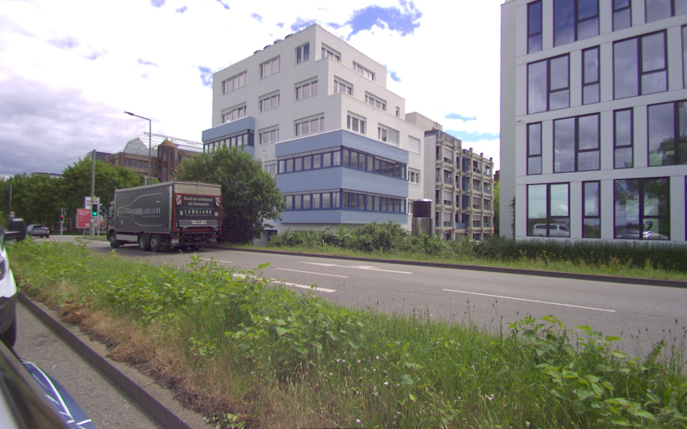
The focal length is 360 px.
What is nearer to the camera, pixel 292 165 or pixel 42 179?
pixel 292 165

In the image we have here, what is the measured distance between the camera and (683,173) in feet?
54.3

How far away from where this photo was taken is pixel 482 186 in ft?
239

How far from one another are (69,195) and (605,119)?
80708 millimetres

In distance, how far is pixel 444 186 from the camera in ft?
192

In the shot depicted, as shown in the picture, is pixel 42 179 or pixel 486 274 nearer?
pixel 486 274

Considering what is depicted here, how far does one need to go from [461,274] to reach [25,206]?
9118 centimetres

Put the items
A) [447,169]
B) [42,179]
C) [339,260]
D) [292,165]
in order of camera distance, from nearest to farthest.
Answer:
[339,260]
[292,165]
[447,169]
[42,179]

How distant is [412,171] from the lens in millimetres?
42378

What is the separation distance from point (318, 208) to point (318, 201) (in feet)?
2.37

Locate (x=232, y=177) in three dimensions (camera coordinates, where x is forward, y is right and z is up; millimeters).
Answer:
(20638, -6119, 2009)

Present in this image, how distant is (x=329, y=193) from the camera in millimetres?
31760

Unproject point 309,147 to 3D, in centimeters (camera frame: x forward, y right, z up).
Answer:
(3346, -268, 597)

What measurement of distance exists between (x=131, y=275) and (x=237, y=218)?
1377 centimetres

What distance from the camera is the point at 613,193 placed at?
59.7ft

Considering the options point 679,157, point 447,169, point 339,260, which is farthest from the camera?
point 447,169

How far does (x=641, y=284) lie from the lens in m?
8.22

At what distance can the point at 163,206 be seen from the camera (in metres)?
17.4

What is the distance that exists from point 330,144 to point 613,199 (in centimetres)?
2063

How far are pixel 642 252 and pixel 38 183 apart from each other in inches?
3537

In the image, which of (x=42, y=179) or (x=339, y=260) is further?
(x=42, y=179)

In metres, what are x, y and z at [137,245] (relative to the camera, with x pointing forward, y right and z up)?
(22.04, -12.38, -1.90)

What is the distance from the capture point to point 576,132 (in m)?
19.5
